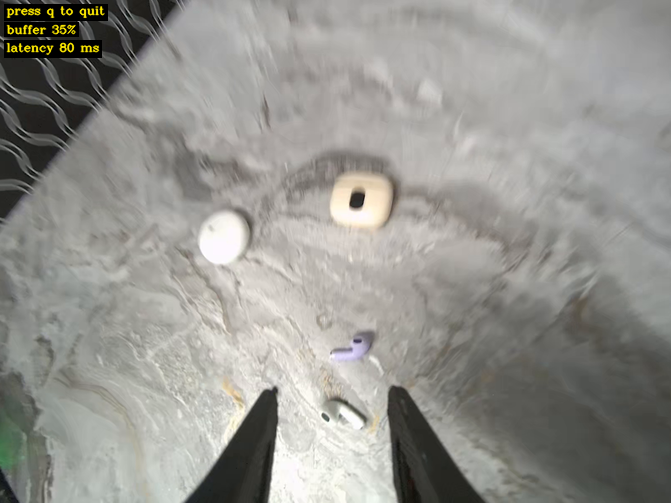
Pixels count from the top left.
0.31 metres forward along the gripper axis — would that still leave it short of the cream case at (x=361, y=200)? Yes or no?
no
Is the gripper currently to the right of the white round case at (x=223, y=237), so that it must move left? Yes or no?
yes
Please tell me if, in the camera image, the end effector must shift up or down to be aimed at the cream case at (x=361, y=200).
up
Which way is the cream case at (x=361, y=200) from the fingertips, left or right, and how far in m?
0.03 to the right
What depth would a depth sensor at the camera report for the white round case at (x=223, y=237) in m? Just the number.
0.26
